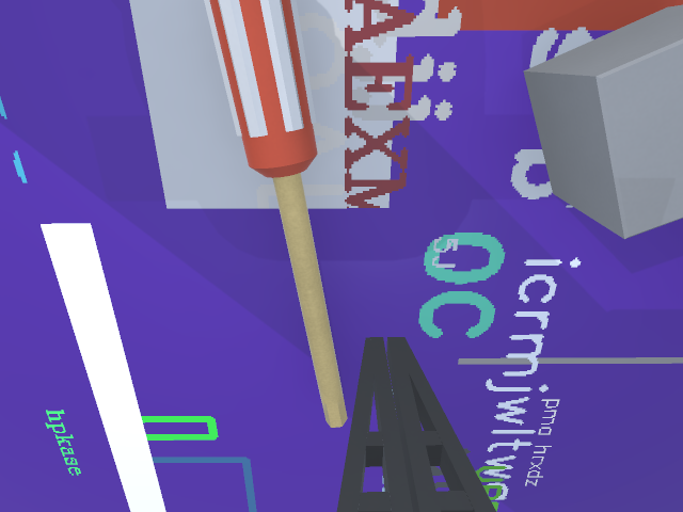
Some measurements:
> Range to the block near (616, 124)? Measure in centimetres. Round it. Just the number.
8
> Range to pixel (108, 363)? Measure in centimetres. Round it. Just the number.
14
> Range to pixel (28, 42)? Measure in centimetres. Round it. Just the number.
10
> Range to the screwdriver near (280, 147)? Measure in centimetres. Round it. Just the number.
9
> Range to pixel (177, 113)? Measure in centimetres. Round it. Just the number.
11
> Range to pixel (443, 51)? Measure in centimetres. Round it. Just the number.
10
